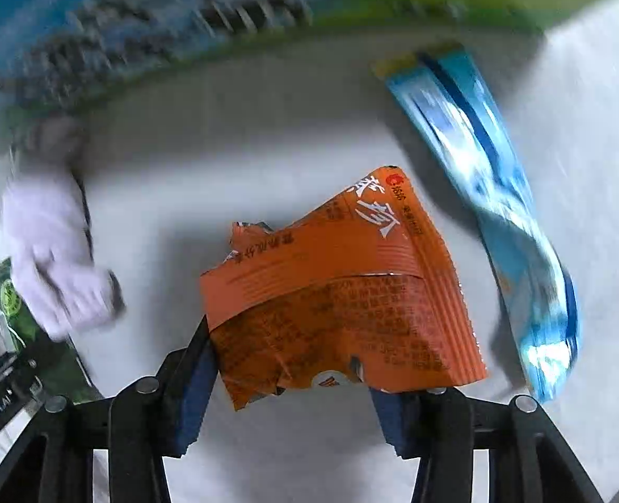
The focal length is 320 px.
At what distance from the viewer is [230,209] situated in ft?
0.449

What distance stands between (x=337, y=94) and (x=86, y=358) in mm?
219

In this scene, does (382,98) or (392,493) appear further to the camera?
(392,493)

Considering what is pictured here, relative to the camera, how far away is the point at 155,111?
0.428ft

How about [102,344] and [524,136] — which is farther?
[102,344]

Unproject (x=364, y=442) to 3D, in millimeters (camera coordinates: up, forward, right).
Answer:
(-107, 157, 32)

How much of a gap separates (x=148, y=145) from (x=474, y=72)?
14.7 cm

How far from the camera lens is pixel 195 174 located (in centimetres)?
13.5

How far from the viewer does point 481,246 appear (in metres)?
0.127

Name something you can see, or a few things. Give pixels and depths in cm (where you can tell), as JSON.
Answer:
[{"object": "torn orange packet", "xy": [339, 298]}, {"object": "long light-blue packet", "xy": [492, 197], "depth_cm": 10.7}, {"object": "green packet", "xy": [24, 339], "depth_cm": 12.7}, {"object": "lilac sock", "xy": [50, 250]}]

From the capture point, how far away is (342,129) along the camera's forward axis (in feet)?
0.405

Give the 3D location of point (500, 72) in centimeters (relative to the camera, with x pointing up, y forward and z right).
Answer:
(7.6, 10.7, 8.4)

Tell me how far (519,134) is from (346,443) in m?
0.179

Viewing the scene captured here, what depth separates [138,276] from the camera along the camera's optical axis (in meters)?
0.152

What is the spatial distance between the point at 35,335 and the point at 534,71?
0.961 feet

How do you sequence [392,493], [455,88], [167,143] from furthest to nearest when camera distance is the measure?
1. [392,493]
2. [167,143]
3. [455,88]

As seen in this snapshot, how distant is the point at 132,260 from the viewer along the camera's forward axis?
15.0 centimetres

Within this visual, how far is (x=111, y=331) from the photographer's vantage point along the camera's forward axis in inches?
6.43
